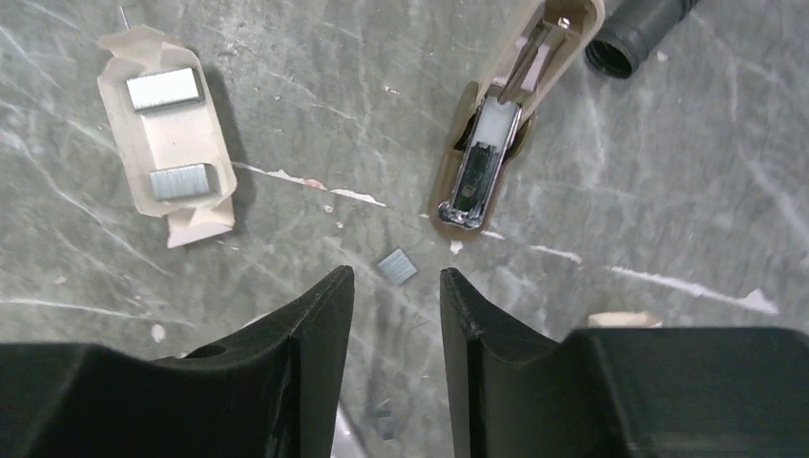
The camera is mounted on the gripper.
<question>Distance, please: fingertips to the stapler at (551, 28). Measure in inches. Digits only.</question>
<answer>3.8</answer>
